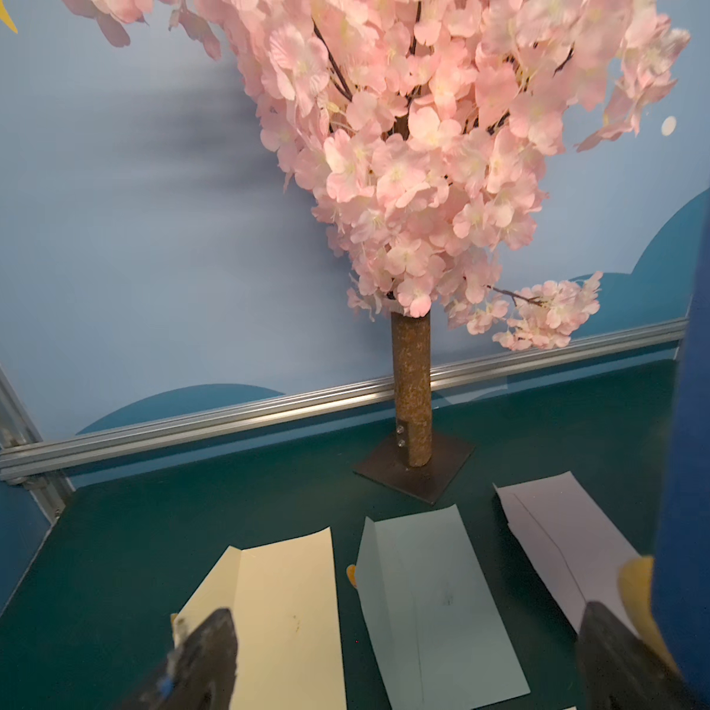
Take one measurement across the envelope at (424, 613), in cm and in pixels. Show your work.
True size ~ 13.0 cm
Edges: (369, 631), (490, 592)
Size in the image = sqrt((490 - 369)**2 + (631 - 592)**2) = 127 px
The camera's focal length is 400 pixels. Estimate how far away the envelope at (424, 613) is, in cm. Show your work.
Distance from the camera = focal length * true size / size in the image = 400 * 13.0 / 127 = 40.9 cm
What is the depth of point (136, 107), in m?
0.43
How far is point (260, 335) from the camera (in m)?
0.58
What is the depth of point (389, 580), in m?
0.43
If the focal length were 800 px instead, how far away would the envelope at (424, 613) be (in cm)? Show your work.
Distance from the camera = focal length * true size / size in the image = 800 * 13.0 / 127 = 81.9 cm
